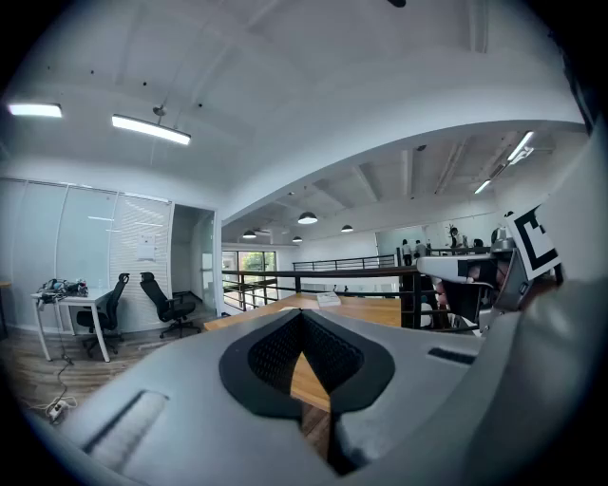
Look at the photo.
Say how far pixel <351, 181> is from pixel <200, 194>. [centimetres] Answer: 454
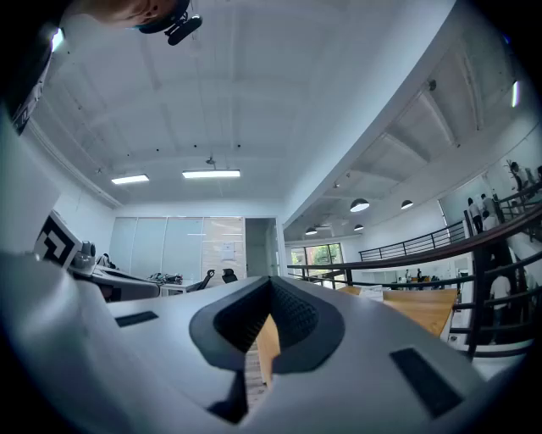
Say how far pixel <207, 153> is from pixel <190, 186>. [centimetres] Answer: 124
